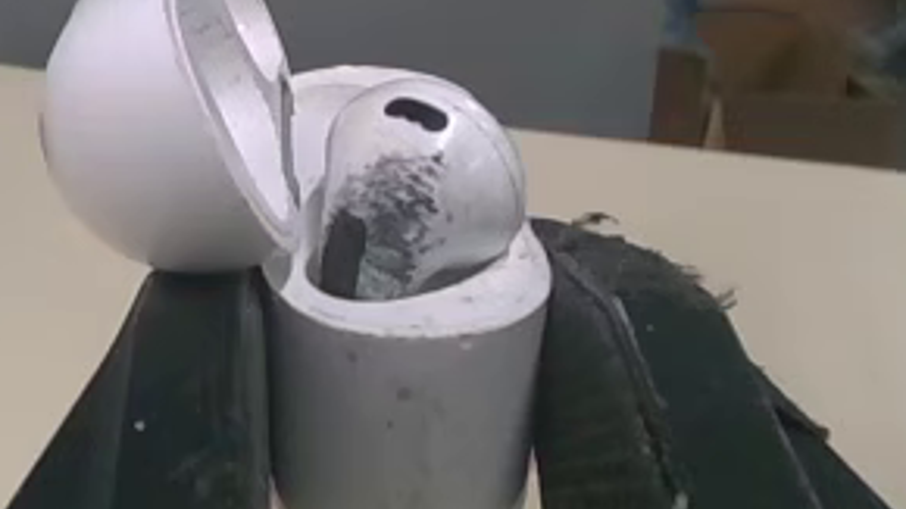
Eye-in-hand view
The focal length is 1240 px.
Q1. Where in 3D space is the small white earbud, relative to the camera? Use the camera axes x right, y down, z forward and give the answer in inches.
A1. (0.3, 0.0, 3.3)

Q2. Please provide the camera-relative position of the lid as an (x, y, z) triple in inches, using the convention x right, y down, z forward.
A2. (-0.3, -0.2, 3.0)

